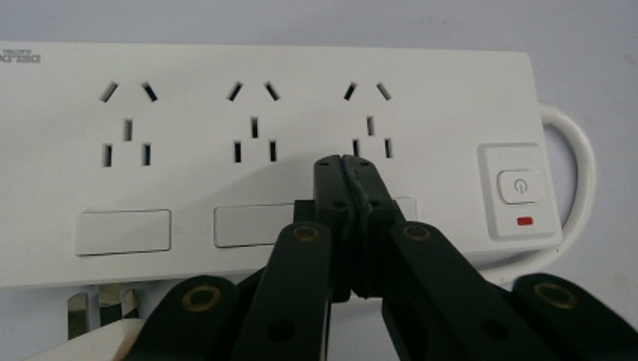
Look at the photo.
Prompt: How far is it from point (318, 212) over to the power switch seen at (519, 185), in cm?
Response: 8.9 centimetres.

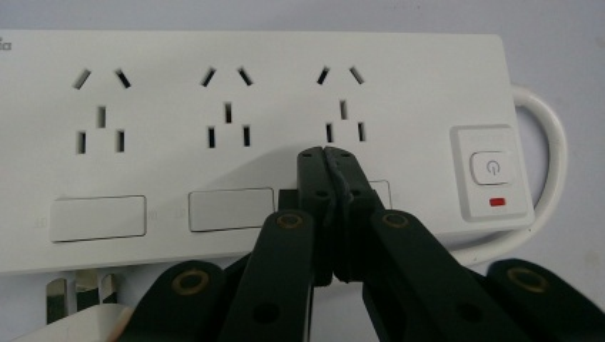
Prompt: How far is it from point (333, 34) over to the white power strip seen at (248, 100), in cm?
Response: 4.3 centimetres.

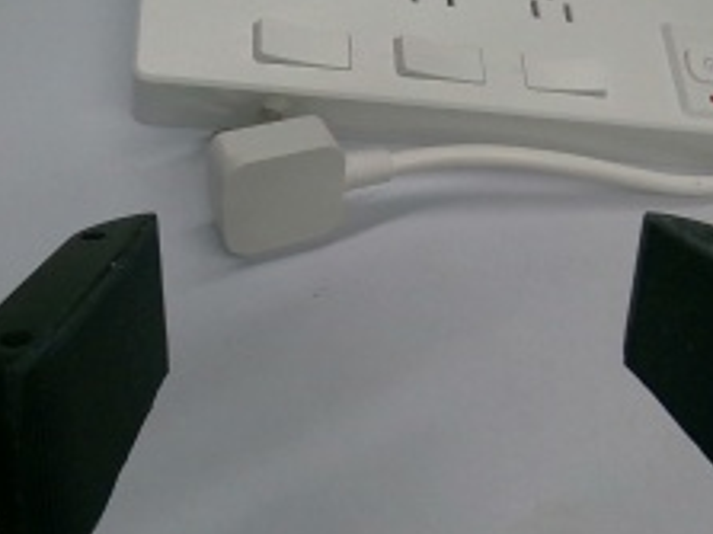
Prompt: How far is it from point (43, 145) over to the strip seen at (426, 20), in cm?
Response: 12.5 centimetres.

